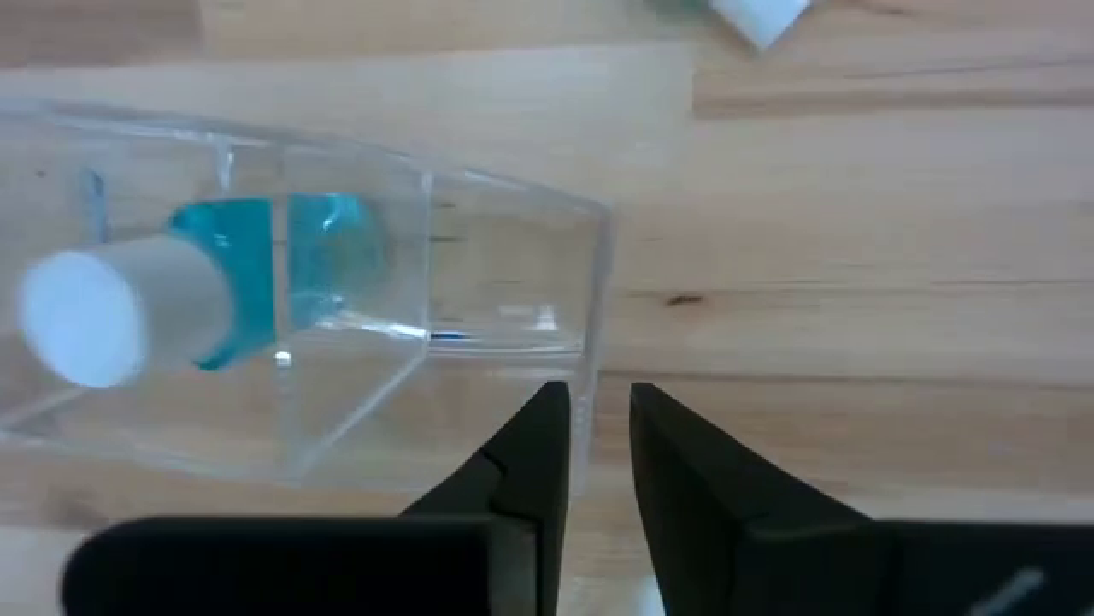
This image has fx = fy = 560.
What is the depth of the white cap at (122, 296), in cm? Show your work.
True size ≈ 2.1 cm
Edge pixels: (112, 244), (138, 373)
Size in the image = sqrt((138 - 112)^2 + (373 - 244)^2) = 132 px
Distance from the camera = focal length * true size / size in the image = 560 * 2.1 / 132 = 8.9 cm
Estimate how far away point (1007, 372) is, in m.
0.160
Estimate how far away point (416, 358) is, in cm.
18.7
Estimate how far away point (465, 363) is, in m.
0.185
